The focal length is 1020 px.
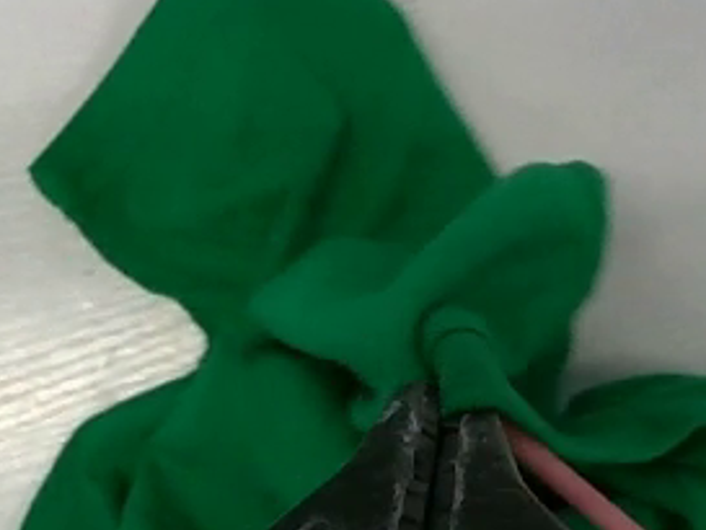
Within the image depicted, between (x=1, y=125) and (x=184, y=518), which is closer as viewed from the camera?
(x=184, y=518)

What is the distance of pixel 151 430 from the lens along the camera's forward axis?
318 mm

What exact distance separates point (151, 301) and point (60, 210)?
0.040m

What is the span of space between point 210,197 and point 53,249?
0.186ft

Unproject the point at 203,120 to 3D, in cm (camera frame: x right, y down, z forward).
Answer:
(-4.4, -4.4, 31.9)

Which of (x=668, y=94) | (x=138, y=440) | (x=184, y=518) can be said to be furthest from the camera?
(x=668, y=94)

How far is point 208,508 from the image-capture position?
11.50 inches

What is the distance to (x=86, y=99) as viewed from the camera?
33.6cm

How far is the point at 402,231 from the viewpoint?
326 millimetres

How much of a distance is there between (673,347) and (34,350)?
21.3cm

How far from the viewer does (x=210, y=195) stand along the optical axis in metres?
0.317

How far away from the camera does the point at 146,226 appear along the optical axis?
0.323 m

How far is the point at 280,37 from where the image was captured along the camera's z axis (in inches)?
12.74

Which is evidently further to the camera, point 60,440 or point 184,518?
point 60,440

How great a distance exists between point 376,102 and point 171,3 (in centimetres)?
6.9

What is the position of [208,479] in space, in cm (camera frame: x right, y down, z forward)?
(-4.0, 6.1, 29.3)

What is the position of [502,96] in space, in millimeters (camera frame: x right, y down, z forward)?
(52, -58, 351)

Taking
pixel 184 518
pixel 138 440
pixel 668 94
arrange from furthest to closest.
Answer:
pixel 668 94, pixel 138 440, pixel 184 518

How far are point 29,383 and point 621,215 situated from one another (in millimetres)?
203

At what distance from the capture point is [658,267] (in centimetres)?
35.1

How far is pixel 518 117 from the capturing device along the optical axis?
351 mm

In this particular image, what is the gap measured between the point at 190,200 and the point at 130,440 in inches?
2.99
